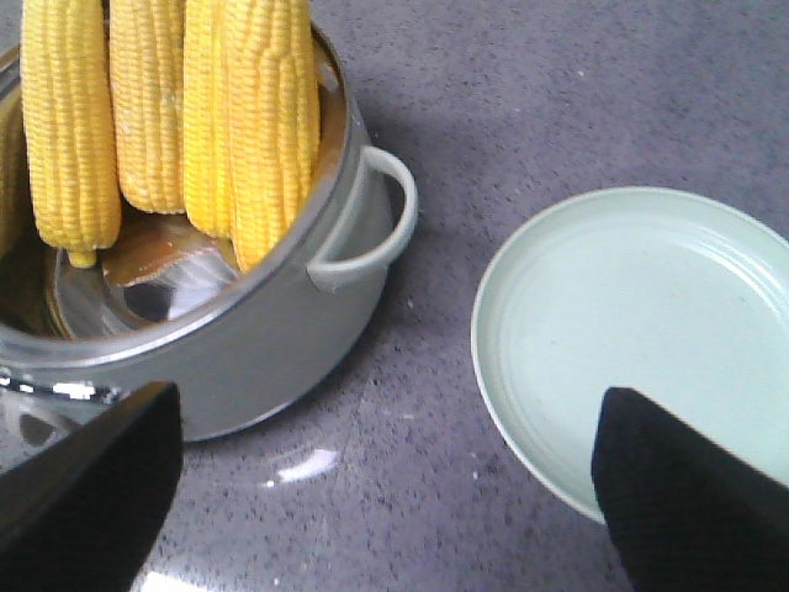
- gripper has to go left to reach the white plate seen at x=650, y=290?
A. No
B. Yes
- A
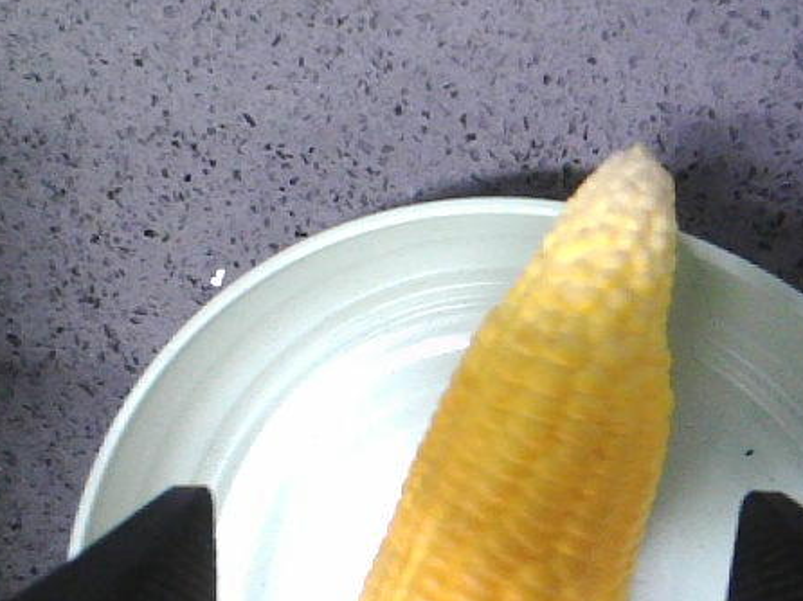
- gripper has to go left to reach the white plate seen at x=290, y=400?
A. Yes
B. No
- A
